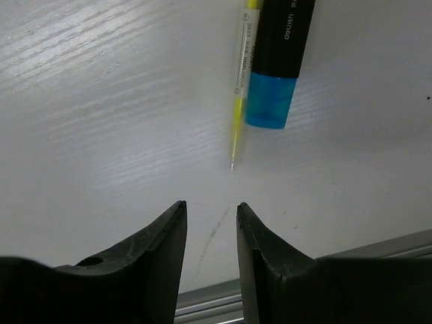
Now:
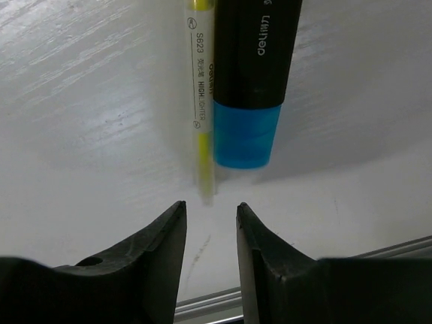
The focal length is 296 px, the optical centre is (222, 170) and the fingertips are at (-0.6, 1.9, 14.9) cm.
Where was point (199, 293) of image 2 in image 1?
[210, 281]
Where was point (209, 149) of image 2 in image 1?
[242, 114]
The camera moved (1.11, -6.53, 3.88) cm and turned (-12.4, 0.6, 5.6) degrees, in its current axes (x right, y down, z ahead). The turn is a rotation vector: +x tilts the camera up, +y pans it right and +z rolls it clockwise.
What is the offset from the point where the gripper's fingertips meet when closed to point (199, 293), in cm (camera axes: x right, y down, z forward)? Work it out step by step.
Same point in image 1: (210, 281)
Lens distortion: small
Without the rotation = (210, 281) rotated by (12.4, -0.6, -5.6) degrees = (215, 213)
Disparity in y = 213 - 293 = -80 px
Pixels from centre = 213 - 170 = 43 px
Depth = (focal length × move down - pixels from centre × move ahead) / disparity = (296 × (-6.53) - 43 × 3.88) / (-80) = (-1932.88 - 166.84) / (-80) = -2099.72 / (-80) = 26.2 cm
Right of the camera = (x - centre x) × depth / focal length = (199 - 222) × 26.2 / 296 = -2.0 cm
Down from the camera = (y - centre y) × depth / focal length = (293 - 170) × 26.2 / 296 = 10.9 cm
From the fingertips = (right, down, depth) - fingertips = (-2.0, 10.9, 26.2) - (-0.6, 1.9, 14.9) = (-1.4, 9.0, 11.3) cm
Between the fingers? no
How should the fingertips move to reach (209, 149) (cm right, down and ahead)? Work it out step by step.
Same point in image 1: (242, 114)
Lens distortion: small
Without the rotation = (242, 114) rotated by (12.4, -0.6, -5.6) degrees = (231, 42)
Disparity in y = 42 - 149 = -107 px
Pixels from centre = 42 - 170 = -128 px
Depth = (focal length × move down - pixels from centre × move ahead) / disparity = (296 × (-6.53) - (-128) × 3.88) / (-107) = (-1932.88 - (-496.64)) / (-107) = -1436.24 / (-107) = 13.4 cm
Right of the camera = (x - centre x) × depth / focal length = (209 - 222) × 13.4 / 296 = -0.6 cm
Down from the camera = (y - centre y) × depth / focal length = (149 - 170) × 13.4 / 296 = -1.0 cm
From the fingertips = (right, down, depth) - fingertips = (-0.6, -1.0, 13.4) - (-0.6, 1.9, 14.9) = (0.0, -2.9, -1.5) cm
Between the fingers? no
